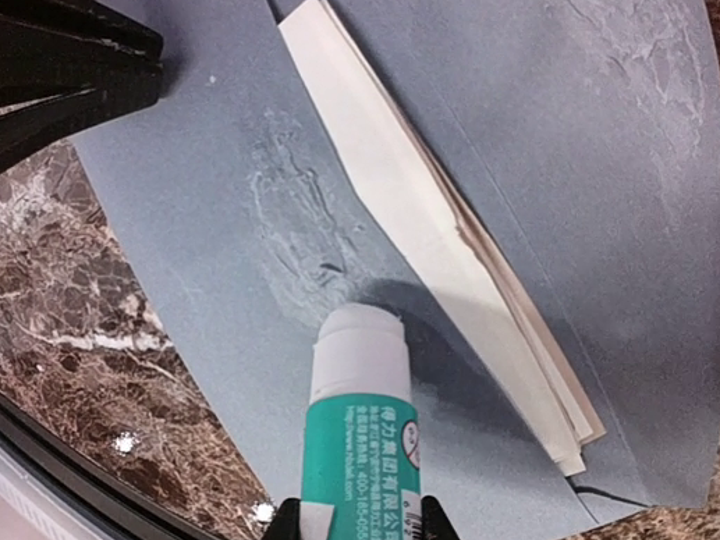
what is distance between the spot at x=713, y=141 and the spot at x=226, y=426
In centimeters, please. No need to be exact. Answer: 16 centimeters
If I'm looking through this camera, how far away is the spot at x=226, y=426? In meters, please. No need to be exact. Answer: 0.15 meters
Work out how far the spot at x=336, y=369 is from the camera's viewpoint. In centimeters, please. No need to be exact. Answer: 9 centimeters
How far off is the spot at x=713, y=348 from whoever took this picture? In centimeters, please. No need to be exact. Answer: 9 centimeters
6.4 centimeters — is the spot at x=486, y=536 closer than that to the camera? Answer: no
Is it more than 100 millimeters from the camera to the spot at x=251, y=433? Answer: yes
